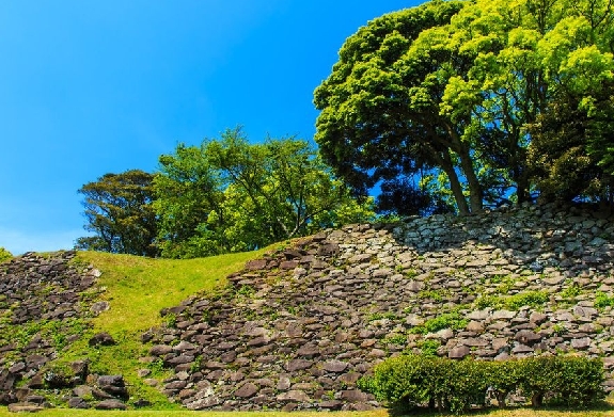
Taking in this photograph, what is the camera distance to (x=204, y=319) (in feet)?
62.6

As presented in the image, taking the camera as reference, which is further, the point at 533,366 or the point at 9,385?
the point at 9,385

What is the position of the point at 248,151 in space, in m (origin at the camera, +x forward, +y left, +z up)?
(35.54, 3.94, 3.84)

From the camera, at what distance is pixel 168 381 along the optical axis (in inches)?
628

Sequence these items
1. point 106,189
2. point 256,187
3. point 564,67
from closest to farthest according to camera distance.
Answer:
point 564,67 < point 256,187 < point 106,189

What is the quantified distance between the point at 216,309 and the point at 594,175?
15.5 m

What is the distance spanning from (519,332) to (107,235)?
135ft

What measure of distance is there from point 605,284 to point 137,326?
1647cm

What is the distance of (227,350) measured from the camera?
16995 mm

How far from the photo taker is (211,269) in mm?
24116

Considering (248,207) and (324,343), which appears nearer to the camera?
(324,343)

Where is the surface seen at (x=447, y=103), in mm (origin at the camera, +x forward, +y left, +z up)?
(22414, -6137, 4557)

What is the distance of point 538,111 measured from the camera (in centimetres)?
2373

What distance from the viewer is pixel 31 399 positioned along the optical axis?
14.1 meters

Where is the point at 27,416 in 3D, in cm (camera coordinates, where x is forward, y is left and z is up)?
(1245, 639, -476)

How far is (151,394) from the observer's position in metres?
15.2

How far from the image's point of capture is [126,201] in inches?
1888

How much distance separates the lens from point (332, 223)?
36.8 meters

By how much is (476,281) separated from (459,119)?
911 centimetres

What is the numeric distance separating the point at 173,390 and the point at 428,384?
8.00 meters

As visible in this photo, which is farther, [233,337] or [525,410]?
[233,337]

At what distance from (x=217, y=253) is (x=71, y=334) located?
1782 centimetres

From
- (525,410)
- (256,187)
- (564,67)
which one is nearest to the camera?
(525,410)
